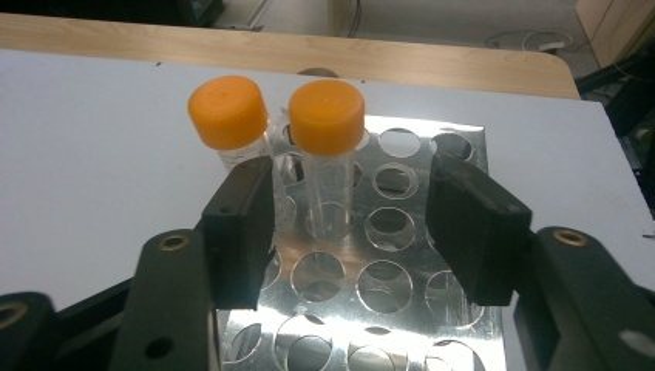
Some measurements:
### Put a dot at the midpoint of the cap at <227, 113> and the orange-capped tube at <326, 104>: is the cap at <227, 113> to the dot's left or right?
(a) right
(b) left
(b) left

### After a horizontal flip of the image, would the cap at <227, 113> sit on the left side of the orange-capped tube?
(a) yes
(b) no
(b) no

